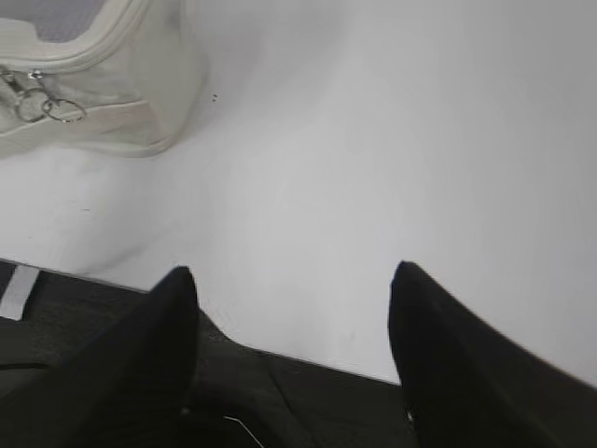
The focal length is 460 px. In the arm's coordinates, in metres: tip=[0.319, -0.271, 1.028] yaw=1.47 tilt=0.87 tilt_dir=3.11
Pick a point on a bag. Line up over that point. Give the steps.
Bag: at (103, 75)
Spot straight below the gripper: (325, 410)
Error right in the picture ≈ -0.143 m
Error up in the picture ≈ 0.198 m
Picture right, in the arm's axes = (cos(yaw), sin(yaw)) = (cos(1.47), sin(1.47)) = (0.101, 0.995)
Picture up, in the arm's axes = (-sin(yaw), cos(yaw)) = (-0.995, 0.101)
Move = error right × picture right + error up × picture up = -0.143 × (0.101, 0.995) + 0.198 × (-0.995, 0.101) = (-0.211, -0.122) m
New position = tip + move = (0.319, -0.271) + (-0.211, -0.122) = (0.108, -0.393) m
Distance to move = √((-0.211)² + (-0.122)²) = 0.244 m
Already lined up (within 0.02 m)? 0.244 ≥ 0.02, so no
